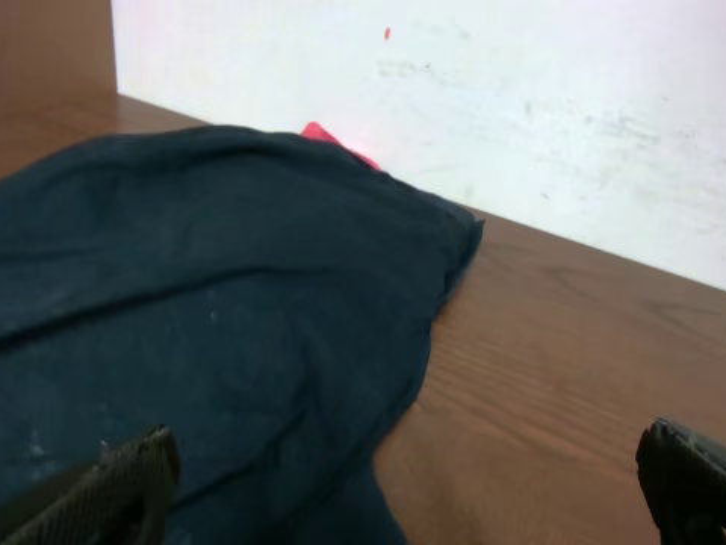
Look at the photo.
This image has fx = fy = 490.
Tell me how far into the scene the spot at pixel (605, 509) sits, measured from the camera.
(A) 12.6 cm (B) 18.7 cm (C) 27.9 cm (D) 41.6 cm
C
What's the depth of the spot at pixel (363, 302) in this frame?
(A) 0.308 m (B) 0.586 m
A
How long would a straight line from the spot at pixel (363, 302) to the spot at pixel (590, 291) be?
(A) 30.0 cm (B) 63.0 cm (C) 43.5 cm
A
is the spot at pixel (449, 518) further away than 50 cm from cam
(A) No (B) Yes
A
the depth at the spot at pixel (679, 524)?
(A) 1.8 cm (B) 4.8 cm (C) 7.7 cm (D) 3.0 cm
C
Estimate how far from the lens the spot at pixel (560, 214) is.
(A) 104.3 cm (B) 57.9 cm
B
